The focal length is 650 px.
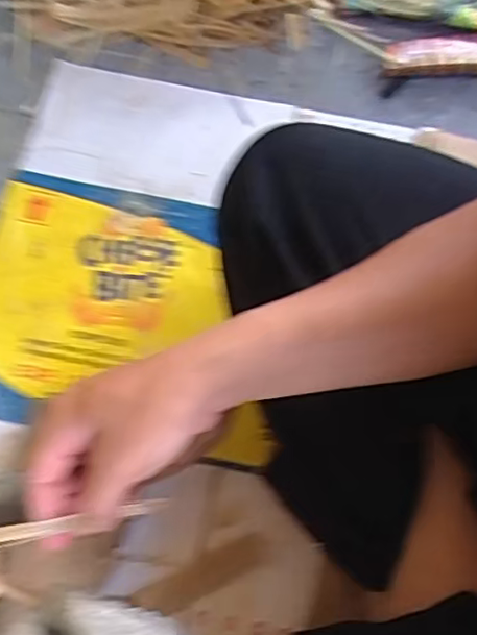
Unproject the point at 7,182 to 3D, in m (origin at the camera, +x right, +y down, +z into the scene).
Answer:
(-0.244, -0.143, 0.696)

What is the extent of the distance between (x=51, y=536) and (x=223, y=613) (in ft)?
0.766

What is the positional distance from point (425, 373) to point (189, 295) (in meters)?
0.295

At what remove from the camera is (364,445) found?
500mm

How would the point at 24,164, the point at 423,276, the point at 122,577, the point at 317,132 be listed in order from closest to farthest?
the point at 423,276, the point at 317,132, the point at 122,577, the point at 24,164

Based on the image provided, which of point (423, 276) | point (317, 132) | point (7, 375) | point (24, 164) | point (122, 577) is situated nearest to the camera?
point (423, 276)

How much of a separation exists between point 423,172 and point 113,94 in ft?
1.260

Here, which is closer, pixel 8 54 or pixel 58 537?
pixel 58 537

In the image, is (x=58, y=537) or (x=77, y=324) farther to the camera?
(x=77, y=324)

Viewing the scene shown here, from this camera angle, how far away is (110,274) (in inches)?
26.33

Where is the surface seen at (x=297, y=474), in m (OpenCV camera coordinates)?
(0.047, 0.123, 0.511)

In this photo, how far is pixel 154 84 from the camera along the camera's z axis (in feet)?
2.400

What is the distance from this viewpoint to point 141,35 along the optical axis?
743 millimetres

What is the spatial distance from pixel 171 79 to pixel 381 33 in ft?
0.818

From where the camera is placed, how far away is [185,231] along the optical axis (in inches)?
26.92

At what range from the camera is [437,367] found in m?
0.426

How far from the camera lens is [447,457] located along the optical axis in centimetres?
48.8

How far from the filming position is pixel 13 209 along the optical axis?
27.32 inches

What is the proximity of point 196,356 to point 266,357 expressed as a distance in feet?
0.139

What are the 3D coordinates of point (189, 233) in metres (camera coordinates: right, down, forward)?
(-0.051, -0.089, 0.684)

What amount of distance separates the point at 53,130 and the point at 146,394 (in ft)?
1.448

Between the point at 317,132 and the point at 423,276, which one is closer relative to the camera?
the point at 423,276

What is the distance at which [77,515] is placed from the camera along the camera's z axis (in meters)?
0.410
